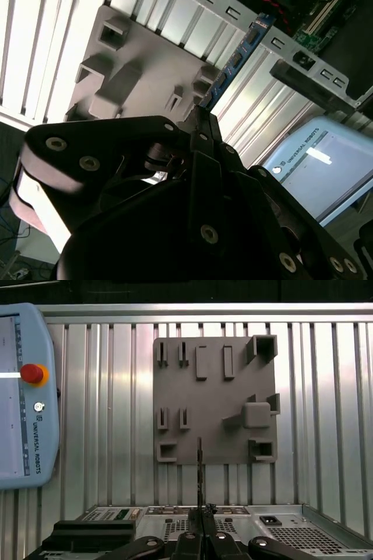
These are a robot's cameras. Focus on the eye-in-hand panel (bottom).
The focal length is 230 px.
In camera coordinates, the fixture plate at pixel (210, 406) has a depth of 391mm.
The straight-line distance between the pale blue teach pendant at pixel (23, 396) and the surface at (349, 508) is 571mm.
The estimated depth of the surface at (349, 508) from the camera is 391mm.
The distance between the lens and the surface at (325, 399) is 399mm.
